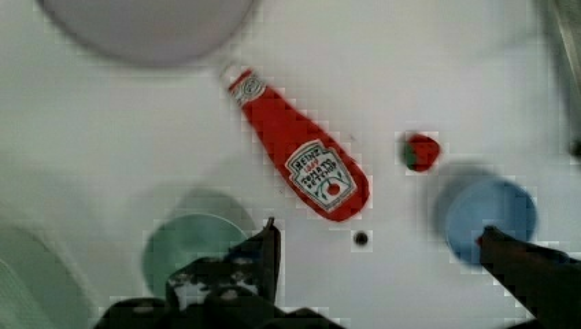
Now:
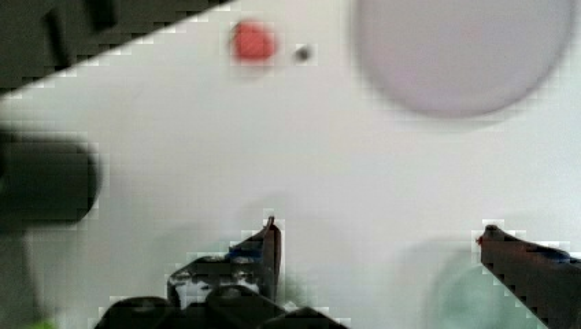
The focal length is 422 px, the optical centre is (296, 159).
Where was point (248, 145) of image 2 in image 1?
[543, 183]
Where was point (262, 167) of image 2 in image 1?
[562, 204]
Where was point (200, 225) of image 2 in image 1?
hidden
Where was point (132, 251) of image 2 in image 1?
[441, 304]
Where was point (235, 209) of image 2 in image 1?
hidden
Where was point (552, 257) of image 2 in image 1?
on the gripper
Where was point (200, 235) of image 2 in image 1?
hidden
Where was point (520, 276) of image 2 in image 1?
on the gripper
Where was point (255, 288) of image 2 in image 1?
on the gripper
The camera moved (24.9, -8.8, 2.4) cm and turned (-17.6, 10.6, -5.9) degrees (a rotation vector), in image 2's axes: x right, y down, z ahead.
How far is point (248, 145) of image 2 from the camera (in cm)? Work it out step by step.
Match in image 1: (543, 183)
Lens distortion: small
Corrected for the turn = (543, 183) rotated by (17.6, -10.6, 5.9) degrees = (454, 75)
Disparity in x = 454 - 248 = 206 px
Pixels from centre = 454 - 296 = 158 px
Depth = (focal length * move right - pixels from centre * move ahead) / disparity = (422 * 24.9 - 158 * 2.4) / 206 = (10507.8 - 379.2) / 206 = 10128.6 / 206 = 49.2 cm
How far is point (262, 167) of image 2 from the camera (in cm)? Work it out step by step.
Match in image 1: (562, 204)
Lens distortion: small
Corrected for the turn = (562, 204) rotated by (17.6, -10.6, 5.9) degrees = (465, 96)
Disparity in x = 465 - 262 = 203 px
Pixels from centre = 465 - 296 = 169 px
Depth = (focal length * move right - pixels from centre * move ahead) / disparity = (422 * 24.9 - 169 * 2.4) / 203 = (10507.8 - 405.6) / 203 = 10102.2 / 203 = 49.8 cm
